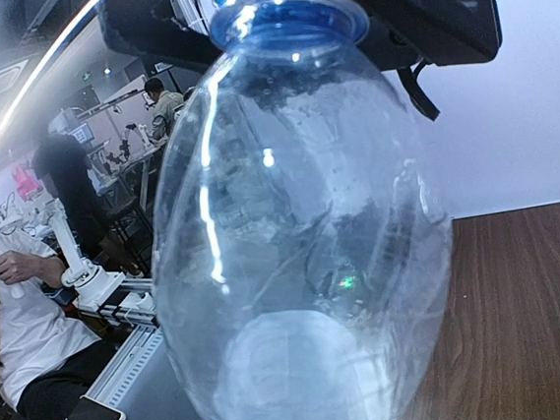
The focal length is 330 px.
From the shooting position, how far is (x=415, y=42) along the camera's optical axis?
0.06 meters

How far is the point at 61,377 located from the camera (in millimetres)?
660

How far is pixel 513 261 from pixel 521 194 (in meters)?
0.20

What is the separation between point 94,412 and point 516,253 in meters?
0.80

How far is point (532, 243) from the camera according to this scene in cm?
43.7

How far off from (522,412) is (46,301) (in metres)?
1.14

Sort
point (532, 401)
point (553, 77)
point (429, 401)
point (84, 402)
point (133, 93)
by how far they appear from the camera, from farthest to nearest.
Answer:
point (133, 93) → point (84, 402) → point (553, 77) → point (429, 401) → point (532, 401)

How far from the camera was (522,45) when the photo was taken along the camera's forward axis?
41.2 centimetres

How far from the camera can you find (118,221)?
271.2 centimetres

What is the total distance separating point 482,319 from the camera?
382 mm

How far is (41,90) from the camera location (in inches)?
114.74

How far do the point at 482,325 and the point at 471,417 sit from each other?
137mm

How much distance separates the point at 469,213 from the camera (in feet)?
2.02

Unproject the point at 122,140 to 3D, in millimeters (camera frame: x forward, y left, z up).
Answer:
(3118, 1614, 710)

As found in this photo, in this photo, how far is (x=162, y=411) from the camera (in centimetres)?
46.3

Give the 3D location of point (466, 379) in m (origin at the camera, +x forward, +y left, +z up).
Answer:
(0.324, -0.222, -0.205)

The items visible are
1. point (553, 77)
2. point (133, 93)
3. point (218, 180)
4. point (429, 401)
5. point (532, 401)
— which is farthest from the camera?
point (133, 93)

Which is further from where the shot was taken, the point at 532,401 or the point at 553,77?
the point at 553,77

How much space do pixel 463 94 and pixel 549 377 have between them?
467 millimetres

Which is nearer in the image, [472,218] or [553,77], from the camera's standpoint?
[553,77]

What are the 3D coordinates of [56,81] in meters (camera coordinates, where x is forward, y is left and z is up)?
(3.054, 2.577, 1.467)

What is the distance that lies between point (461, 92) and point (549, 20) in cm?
22.1

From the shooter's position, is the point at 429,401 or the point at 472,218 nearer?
the point at 429,401
